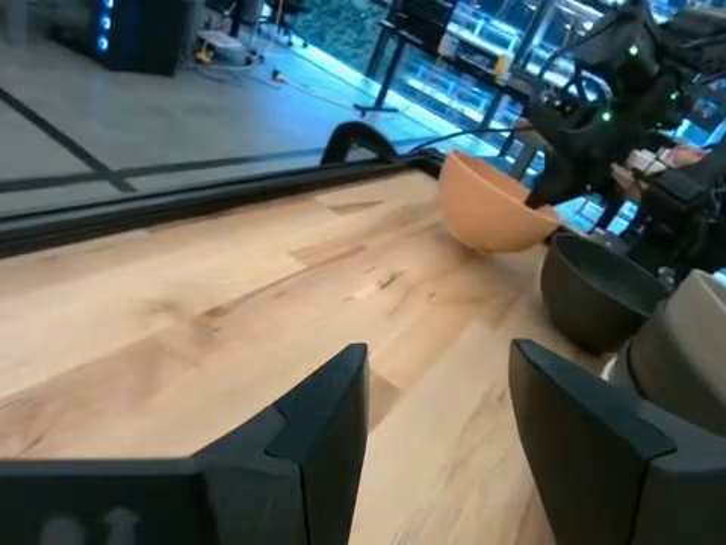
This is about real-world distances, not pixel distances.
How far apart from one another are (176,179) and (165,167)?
10.6 centimetres

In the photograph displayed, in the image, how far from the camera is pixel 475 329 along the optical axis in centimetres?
43.8

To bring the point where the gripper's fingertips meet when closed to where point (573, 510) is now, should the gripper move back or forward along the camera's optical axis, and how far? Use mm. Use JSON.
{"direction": "back", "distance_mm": 34}

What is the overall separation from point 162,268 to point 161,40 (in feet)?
10.768

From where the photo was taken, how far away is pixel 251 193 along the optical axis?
1.554ft

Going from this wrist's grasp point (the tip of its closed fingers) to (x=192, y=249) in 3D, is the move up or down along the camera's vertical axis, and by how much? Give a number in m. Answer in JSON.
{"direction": "up", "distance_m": 0.038}

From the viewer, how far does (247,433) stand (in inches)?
2.60

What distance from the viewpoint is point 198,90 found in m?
3.307

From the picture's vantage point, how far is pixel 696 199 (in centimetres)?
58.5

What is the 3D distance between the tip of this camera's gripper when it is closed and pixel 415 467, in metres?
0.199

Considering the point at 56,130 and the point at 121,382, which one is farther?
the point at 56,130

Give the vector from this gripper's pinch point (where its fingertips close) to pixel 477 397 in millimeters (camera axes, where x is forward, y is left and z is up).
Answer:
(249, -68, -72)

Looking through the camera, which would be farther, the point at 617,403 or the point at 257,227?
the point at 257,227

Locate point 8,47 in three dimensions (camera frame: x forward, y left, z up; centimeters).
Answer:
(271.4, 188.5, 119.7)

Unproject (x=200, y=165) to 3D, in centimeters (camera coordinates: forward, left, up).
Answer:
(240.5, 77.8, 51.2)

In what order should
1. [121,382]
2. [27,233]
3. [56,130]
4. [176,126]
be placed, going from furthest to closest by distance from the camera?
1. [176,126]
2. [56,130]
3. [27,233]
4. [121,382]

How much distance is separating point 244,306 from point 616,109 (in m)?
0.439

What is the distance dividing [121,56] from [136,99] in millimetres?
411

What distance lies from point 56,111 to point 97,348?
2.527m

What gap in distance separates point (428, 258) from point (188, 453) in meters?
0.337

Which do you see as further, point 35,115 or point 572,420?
point 35,115

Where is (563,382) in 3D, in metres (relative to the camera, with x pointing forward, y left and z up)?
(0.080, -0.034, -0.018)

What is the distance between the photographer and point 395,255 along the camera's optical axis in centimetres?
50.1

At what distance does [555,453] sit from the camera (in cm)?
8.0

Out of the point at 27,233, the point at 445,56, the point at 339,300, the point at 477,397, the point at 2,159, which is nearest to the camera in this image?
the point at 27,233

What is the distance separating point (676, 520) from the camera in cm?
5.0

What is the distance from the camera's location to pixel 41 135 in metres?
2.102
